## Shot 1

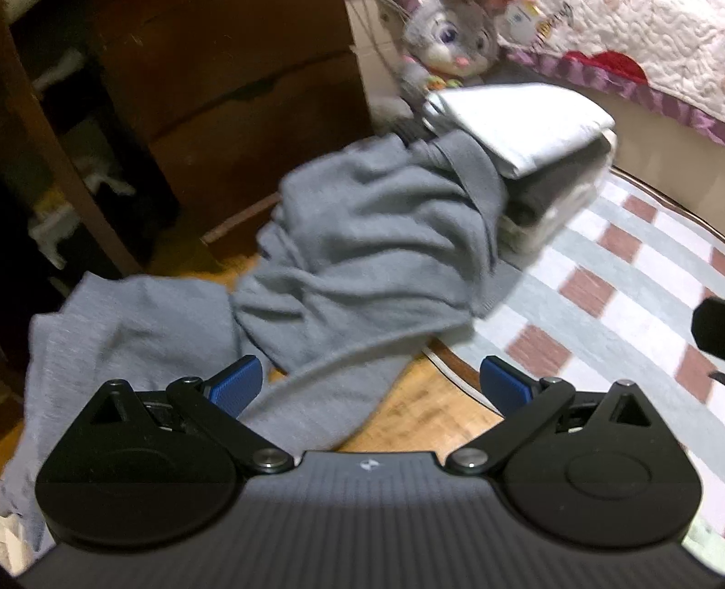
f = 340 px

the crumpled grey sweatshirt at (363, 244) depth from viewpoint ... 0.37 m
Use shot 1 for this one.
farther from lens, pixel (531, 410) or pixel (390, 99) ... pixel (390, 99)
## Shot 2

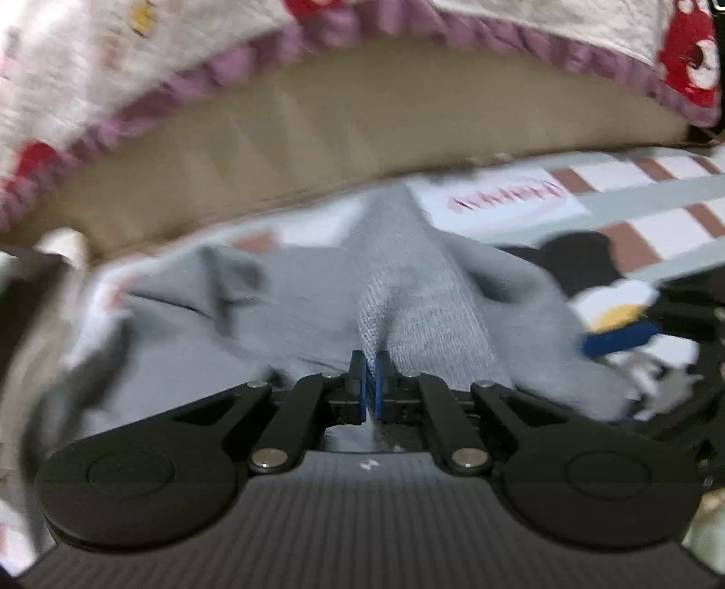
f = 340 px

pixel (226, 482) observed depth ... 0.05 m
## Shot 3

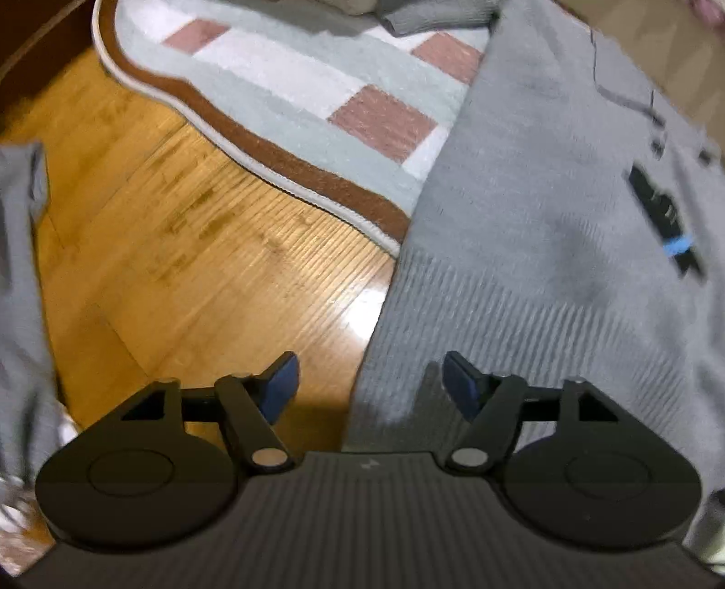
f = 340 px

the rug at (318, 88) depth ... 0.21 m
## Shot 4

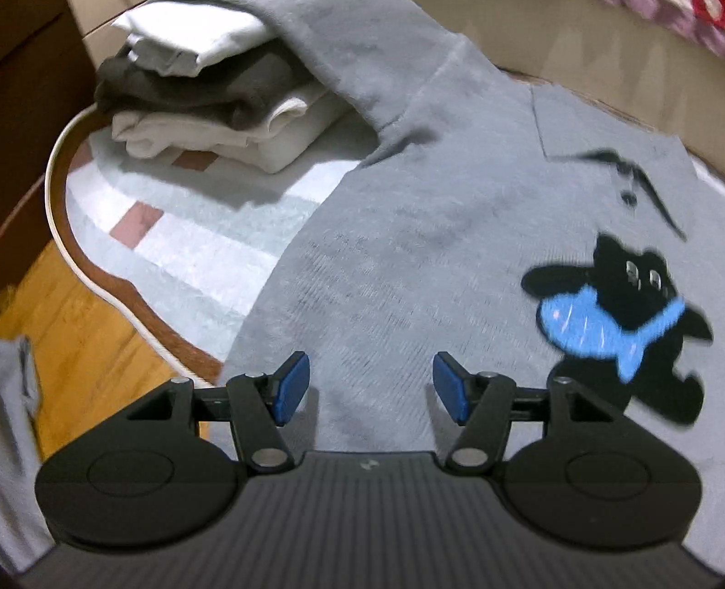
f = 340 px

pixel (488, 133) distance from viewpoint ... 0.33 m
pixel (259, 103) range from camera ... 0.22 m
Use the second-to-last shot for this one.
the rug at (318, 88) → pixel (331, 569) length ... 0.26 m
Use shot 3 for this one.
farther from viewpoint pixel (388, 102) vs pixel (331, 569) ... pixel (388, 102)
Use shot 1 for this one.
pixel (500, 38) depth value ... 0.57 m
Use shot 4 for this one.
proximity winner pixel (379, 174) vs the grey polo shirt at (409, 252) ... the grey polo shirt at (409, 252)
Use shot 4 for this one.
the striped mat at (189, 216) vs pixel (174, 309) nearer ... pixel (174, 309)
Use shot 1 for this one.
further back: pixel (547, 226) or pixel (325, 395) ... pixel (547, 226)
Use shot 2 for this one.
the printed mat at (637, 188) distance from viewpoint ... 0.36 m
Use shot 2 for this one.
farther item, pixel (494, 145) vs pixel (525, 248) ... pixel (494, 145)
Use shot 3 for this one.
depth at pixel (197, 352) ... 0.17 m
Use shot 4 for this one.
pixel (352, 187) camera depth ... 0.30 m
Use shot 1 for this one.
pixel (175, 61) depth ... 0.31 m
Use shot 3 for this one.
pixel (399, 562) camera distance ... 0.04 m
